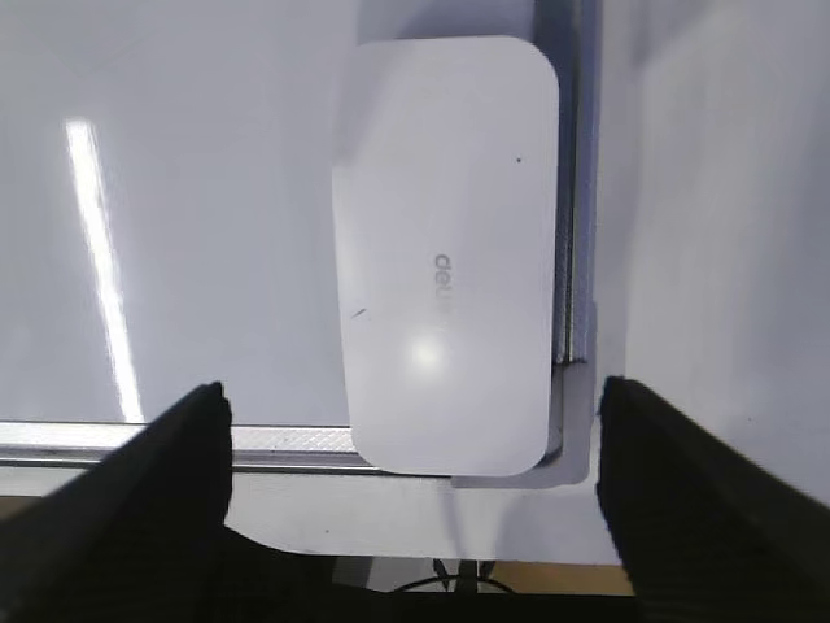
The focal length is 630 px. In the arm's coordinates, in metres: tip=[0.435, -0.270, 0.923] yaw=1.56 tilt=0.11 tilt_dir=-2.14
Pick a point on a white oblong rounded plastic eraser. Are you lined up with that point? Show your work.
White oblong rounded plastic eraser: pixel (448, 253)
Going straight down, the gripper lands at: (428, 294)
Error right in the picture ~ 0.006 m
Error up in the picture ~ 0.012 m
Picture right, in the arm's axes = (cos(yaw), sin(yaw)) = (cos(1.56), sin(1.56)) = (0.011, 1.000)
Picture up, in the arm's axes = (-sin(yaw), cos(yaw)) = (-1.000, 0.011)
Move = error right * picture right + error up * picture up = 0.006 * (0.011, 1.000) + 0.012 * (-1.000, 0.011) = (-0.012, 0.006) m
New position = tip + move = (0.435, -0.270) + (-0.012, 0.006) = (0.423, -0.264) m
Distance to move = sqrt((-0.012)**2 + 0.006**2) = 0.013 m
Lined up (within 0.02 m)? 0.013 < 0.02, so yes
